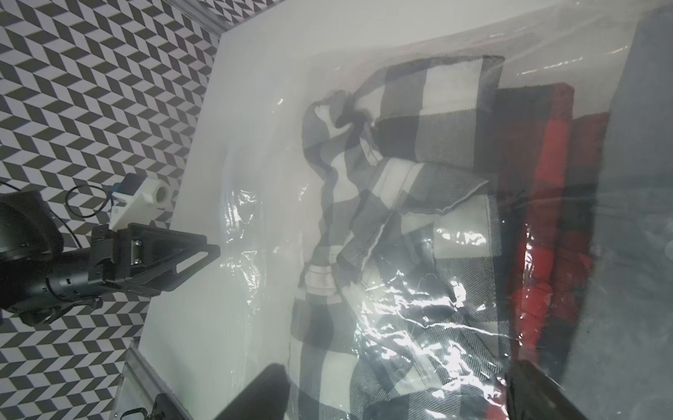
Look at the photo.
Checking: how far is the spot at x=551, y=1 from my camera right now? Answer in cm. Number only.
22.3
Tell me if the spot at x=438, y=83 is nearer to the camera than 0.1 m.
no
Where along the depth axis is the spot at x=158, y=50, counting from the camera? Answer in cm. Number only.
64.4
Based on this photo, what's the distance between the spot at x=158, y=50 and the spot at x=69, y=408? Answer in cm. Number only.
71.2
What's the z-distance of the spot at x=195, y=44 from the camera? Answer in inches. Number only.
27.1
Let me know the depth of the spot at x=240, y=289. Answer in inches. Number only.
17.1
